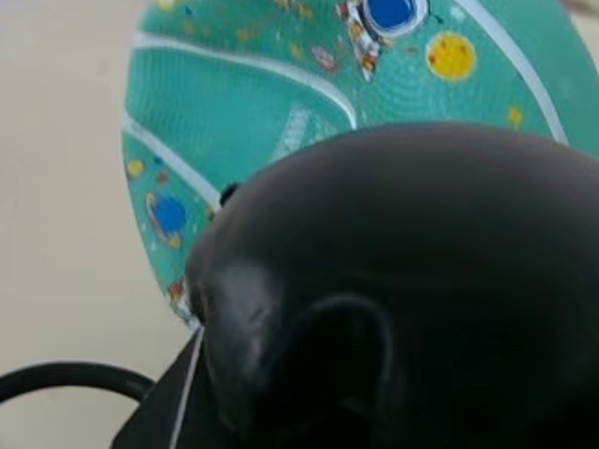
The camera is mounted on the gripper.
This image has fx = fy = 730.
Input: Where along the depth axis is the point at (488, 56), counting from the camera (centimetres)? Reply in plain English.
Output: It's about 19.4 cm away.
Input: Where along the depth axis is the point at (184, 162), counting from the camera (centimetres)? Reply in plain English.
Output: It's about 26.8 cm away.
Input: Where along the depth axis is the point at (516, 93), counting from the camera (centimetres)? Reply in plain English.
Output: It's about 19.6 cm away.
